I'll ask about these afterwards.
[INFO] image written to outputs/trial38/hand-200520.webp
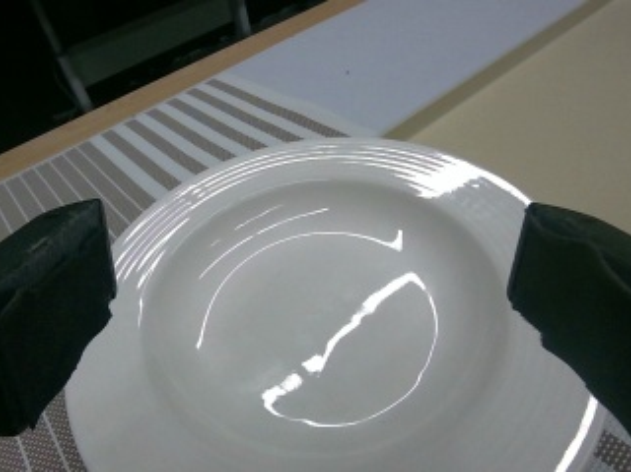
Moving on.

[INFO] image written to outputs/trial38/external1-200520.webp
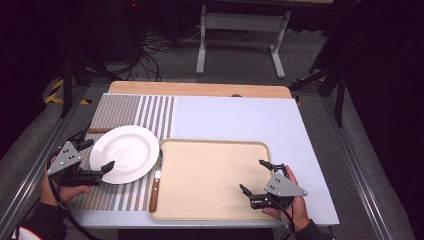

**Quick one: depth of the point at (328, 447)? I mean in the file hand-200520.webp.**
around 15.5cm

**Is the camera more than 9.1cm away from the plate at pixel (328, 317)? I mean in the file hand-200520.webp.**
yes

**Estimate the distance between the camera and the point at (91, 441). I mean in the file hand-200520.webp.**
around 14.1cm

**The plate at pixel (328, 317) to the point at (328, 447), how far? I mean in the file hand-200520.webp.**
around 5.9cm

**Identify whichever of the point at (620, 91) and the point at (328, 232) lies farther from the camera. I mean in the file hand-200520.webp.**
the point at (620, 91)

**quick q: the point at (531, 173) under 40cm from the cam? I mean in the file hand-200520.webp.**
yes

